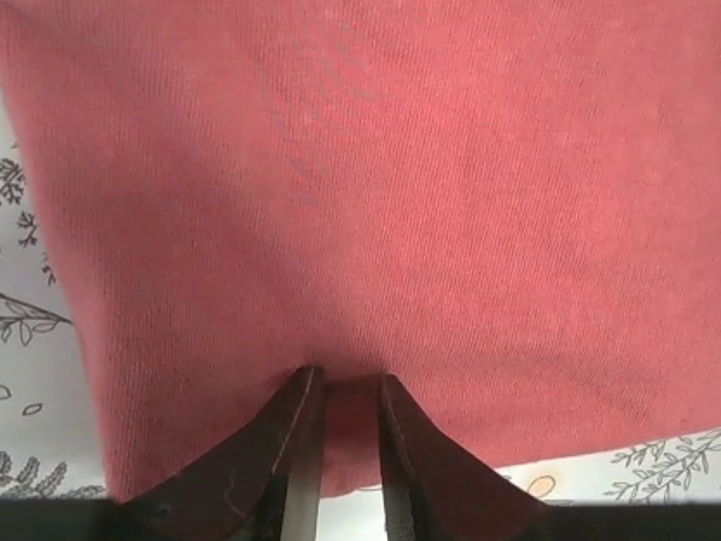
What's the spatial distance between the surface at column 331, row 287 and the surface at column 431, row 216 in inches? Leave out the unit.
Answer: 1.0
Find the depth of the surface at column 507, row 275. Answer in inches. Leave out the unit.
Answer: 5.6
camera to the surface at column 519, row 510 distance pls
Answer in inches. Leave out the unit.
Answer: 2.9
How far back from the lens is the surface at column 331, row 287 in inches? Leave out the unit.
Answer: 5.3
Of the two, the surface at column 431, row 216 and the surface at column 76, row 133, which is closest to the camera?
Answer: surface at column 76, row 133
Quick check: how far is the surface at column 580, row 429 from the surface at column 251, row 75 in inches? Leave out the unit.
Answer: 4.6
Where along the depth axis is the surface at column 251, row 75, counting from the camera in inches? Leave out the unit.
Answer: 4.5
